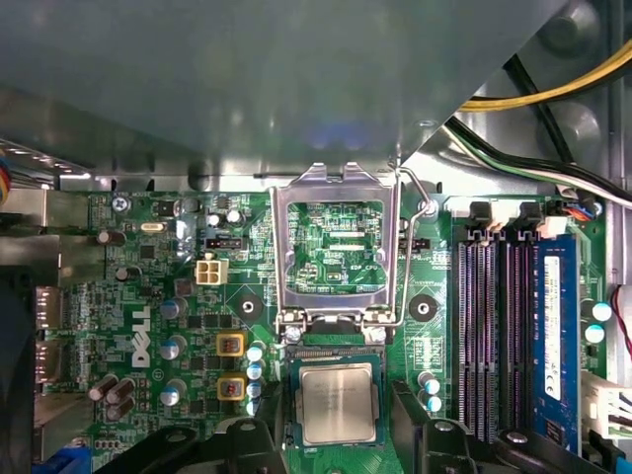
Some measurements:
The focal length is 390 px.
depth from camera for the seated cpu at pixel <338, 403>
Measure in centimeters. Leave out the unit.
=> 16.0
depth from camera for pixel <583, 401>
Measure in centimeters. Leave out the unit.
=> 15.2
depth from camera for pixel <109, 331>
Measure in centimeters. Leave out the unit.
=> 16.7
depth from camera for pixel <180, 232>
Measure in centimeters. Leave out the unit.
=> 16.7
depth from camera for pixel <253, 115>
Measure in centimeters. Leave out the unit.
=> 9.8
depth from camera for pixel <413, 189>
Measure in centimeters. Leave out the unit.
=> 17.0
